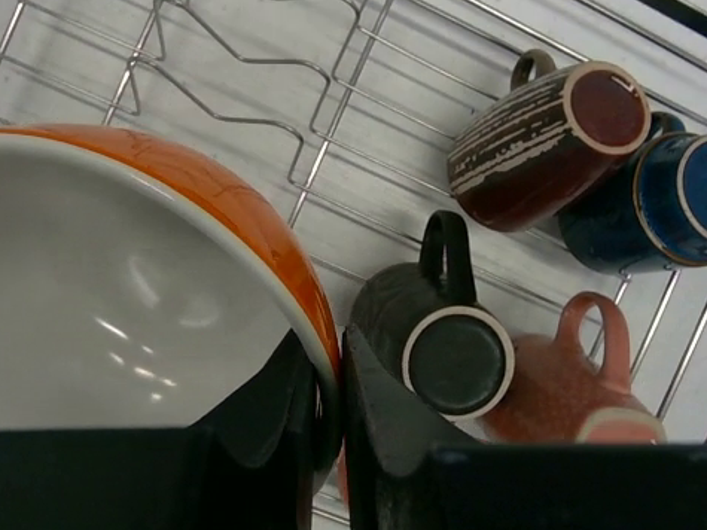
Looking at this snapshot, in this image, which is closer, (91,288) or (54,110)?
(91,288)

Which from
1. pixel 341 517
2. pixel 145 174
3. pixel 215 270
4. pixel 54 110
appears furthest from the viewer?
pixel 341 517

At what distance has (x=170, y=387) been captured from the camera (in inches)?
6.82

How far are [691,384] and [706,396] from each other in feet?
0.045

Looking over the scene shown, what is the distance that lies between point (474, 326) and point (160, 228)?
0.142 metres

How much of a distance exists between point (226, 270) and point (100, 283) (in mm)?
37

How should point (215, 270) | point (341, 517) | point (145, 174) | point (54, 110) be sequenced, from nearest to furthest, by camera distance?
point (145, 174) < point (215, 270) < point (54, 110) < point (341, 517)

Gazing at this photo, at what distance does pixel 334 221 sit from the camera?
0.337m

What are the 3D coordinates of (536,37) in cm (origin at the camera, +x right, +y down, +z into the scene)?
(10.8, -13.4, 34.4)

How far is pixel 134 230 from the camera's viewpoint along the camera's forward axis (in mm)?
158

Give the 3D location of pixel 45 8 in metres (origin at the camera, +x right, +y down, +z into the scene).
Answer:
(-0.166, -0.138, 0.301)

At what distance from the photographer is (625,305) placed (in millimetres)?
372

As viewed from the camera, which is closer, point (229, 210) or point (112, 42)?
point (229, 210)

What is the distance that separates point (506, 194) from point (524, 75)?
0.277 ft

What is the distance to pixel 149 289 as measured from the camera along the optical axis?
0.550ft

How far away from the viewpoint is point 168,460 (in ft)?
0.110

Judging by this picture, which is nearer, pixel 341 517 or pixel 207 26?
pixel 207 26

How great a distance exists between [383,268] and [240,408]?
0.852ft

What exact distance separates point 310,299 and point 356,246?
8.95 inches

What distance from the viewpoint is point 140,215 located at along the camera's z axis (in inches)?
6.13

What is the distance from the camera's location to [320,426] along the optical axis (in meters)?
0.114

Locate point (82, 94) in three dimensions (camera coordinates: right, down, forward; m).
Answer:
(-0.147, -0.093, 0.309)

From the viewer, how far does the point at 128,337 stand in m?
0.171
